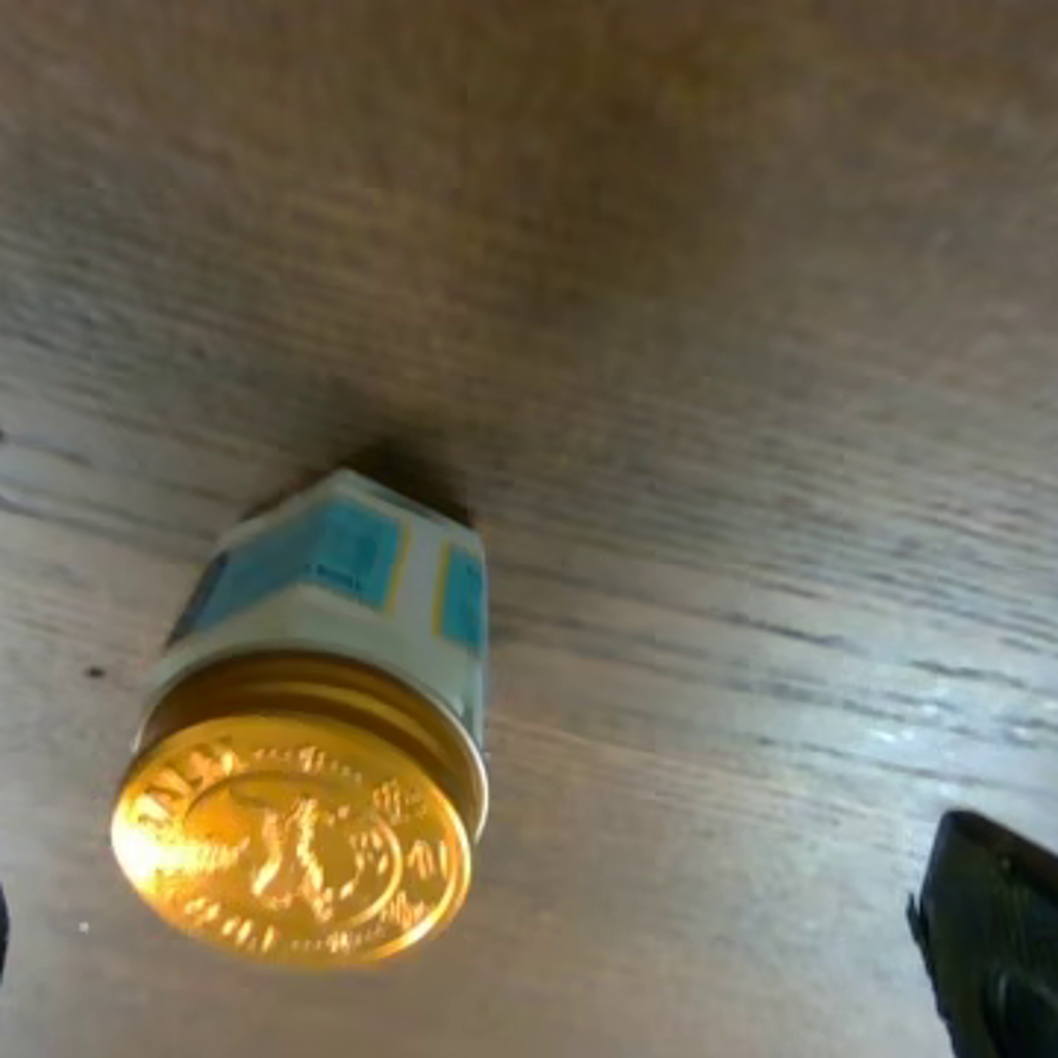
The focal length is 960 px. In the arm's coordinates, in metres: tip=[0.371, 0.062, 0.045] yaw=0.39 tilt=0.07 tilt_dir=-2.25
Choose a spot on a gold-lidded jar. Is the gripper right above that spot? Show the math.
Gold-lidded jar: at (301, 806)
Going straight down, the gripper lands at: (462, 828)
Offset right in the picture ≈ -0.016 m
Offset up in the picture ≈ 0.005 m
Picture right, in the arm's axes = (cos(yaw), sin(yaw)) = (cos(0.39), sin(0.39)) = (0.925, 0.380)
Picture up, in the arm's axes = (-sin(yaw), cos(yaw)) = (-0.380, 0.925)
Move = offset right × picture right + offset up × picture up = -0.016 × (0.925, 0.380) + 0.005 × (-0.380, 0.925) = (-0.017, -0.001) m
Goal = tip + move = (0.371, 0.062) + (-0.017, -0.001) = (0.354, 0.061) m
Distance to move = √((-0.017)² + (-0.001)²) = 0.017 m
Lined up (within 0.02 m)? 0.017 < 0.02, so yes
